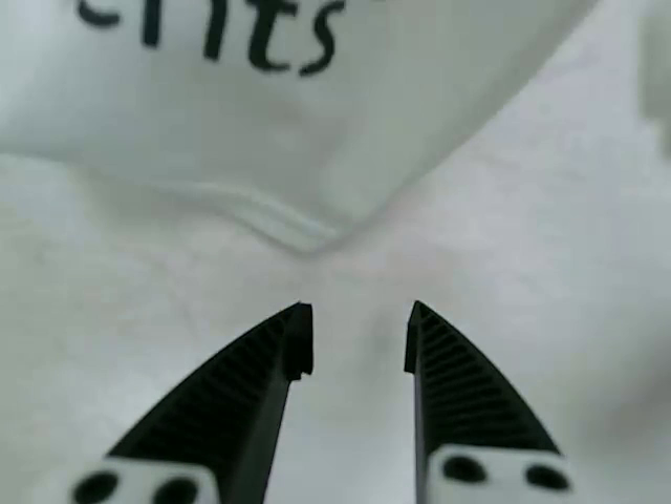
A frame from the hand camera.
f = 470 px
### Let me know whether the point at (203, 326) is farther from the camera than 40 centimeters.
no

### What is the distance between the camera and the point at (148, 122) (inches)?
5.5 inches or so.

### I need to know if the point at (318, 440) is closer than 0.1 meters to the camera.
no

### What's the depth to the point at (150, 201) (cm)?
Somewhere near 15.2 centimeters.

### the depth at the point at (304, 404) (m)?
0.192 meters, roughly.

